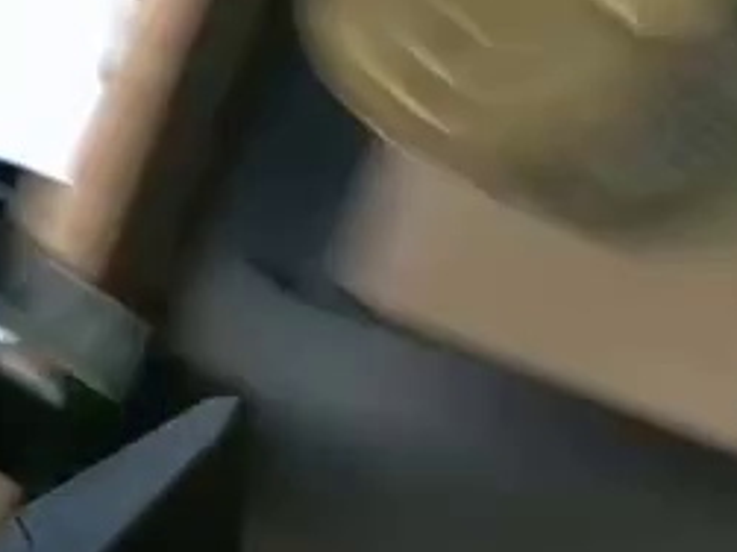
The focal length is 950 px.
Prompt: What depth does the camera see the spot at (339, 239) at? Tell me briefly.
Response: Looking through the camera, the spot at (339, 239) is about 48.6 centimeters away.

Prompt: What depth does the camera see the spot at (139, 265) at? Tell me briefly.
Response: Looking through the camera, the spot at (139, 265) is about 57.6 centimeters away.

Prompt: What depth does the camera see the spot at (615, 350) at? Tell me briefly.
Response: Looking through the camera, the spot at (615, 350) is about 20.5 centimeters away.

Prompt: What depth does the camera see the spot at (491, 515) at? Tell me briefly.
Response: Looking through the camera, the spot at (491, 515) is about 38.7 centimeters away.

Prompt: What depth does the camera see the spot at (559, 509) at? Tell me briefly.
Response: Looking through the camera, the spot at (559, 509) is about 36.8 centimeters away.

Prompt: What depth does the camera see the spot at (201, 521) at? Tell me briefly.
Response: Looking through the camera, the spot at (201, 521) is about 8.9 centimeters away.

